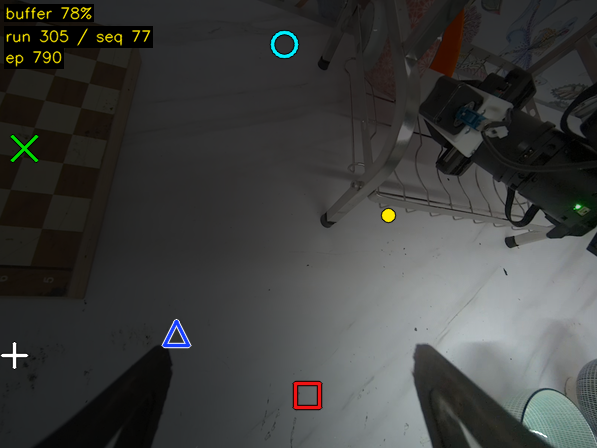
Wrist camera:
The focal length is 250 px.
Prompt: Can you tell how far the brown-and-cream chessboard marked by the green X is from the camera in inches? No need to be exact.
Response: about 7 inches

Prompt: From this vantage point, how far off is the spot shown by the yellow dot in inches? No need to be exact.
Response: about 13 inches

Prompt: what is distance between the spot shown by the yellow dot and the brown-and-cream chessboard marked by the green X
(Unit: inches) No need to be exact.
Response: about 14 inches

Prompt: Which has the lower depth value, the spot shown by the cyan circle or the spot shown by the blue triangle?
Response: the spot shown by the blue triangle

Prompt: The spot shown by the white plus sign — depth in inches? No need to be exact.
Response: about 7 inches

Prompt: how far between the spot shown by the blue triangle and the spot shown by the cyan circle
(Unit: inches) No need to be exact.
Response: about 14 inches

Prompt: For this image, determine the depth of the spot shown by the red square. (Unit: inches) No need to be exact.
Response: about 9 inches

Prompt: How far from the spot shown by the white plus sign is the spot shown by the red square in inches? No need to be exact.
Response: about 9 inches

